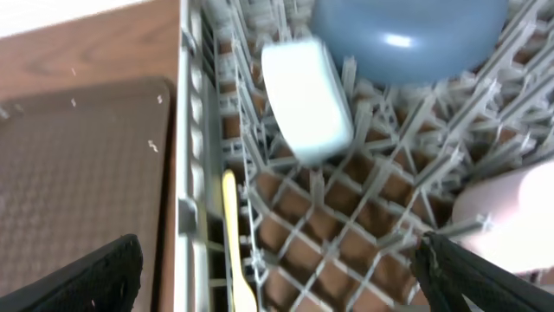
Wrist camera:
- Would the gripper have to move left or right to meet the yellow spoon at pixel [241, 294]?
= left
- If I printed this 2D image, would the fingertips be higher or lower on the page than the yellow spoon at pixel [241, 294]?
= higher
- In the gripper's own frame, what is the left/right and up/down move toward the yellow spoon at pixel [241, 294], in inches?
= left: 1.2, down: 6.1
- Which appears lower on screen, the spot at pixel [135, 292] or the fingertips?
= the spot at pixel [135, 292]
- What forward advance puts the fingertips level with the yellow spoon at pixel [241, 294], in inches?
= 4.3
